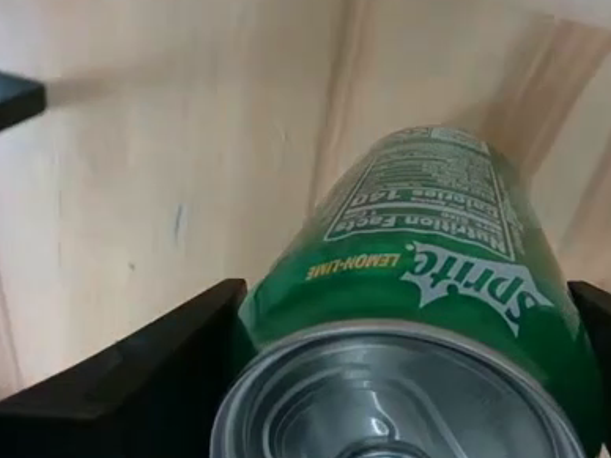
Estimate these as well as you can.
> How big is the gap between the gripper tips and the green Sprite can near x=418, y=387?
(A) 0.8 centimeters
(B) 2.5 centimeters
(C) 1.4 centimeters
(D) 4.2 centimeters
(D) 4.2 centimeters
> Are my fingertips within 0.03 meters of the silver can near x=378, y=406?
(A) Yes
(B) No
(B) No
